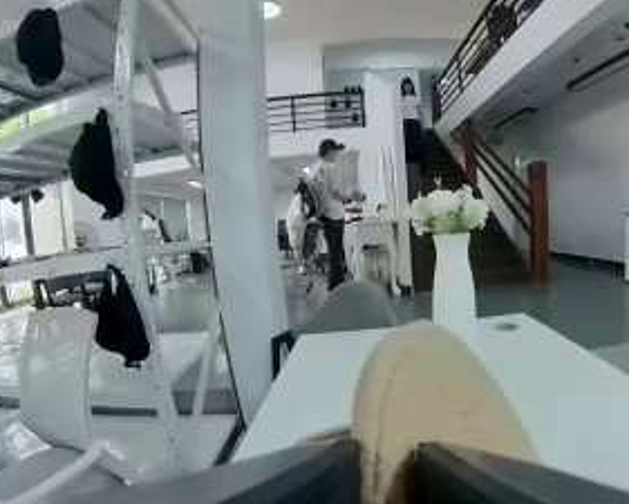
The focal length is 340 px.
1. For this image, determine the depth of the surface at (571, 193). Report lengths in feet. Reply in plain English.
The surface at (571, 193) appears at a camera distance of 11.7 ft.
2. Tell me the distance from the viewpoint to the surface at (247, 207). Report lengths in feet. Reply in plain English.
The distance from the camera to the surface at (247, 207) comes out to 4.3 ft.
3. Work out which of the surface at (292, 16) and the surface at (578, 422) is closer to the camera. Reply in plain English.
Between the surface at (292, 16) and the surface at (578, 422), the lens is nearest to the surface at (578, 422).
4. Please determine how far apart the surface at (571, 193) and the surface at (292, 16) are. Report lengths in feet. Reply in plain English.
The distance from the surface at (571, 193) to the surface at (292, 16) is 19.6 ft.
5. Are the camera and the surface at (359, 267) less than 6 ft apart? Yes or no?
no
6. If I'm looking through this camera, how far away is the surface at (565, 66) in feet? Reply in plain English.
Looking through the camera, the surface at (565, 66) is about 9.6 ft away.
